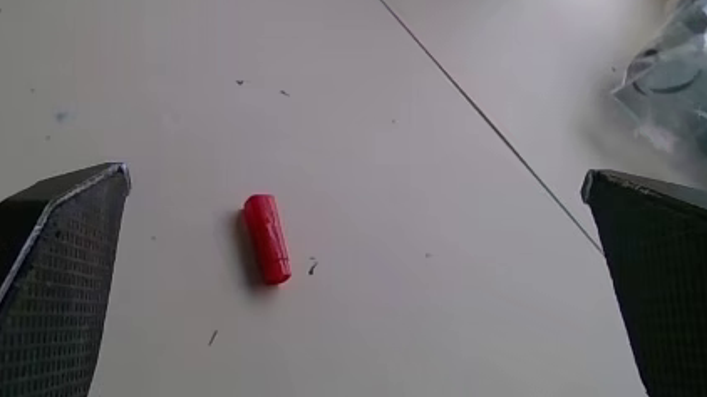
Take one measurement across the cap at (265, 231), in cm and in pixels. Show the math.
Physical size ≈ 3.3 cm
Opposite edges: (257, 194), (276, 283)
Size in the image = √((276 - 257)² + (283 - 194)²) = 91 px
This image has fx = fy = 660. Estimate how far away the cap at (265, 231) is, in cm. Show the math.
Depth = focal length · physical size / size in the image = 660 · 3.3 / 91 = 23.9 cm
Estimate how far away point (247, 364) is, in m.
0.21
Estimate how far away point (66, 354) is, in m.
0.08
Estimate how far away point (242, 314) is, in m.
0.22
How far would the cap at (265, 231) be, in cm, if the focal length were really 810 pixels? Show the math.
Depth = focal length · physical size / size in the image = 810 · 3.3 / 91 = 29.4 cm
